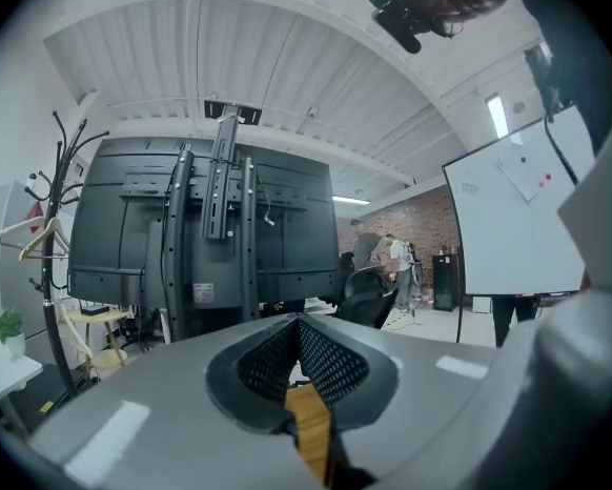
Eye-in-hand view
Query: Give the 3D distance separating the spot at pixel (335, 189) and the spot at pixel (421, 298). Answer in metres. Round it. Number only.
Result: 2.8
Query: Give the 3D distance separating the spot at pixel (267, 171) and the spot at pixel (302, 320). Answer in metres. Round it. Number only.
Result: 0.6
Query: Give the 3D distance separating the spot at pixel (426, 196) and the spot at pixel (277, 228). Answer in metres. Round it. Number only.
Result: 3.5
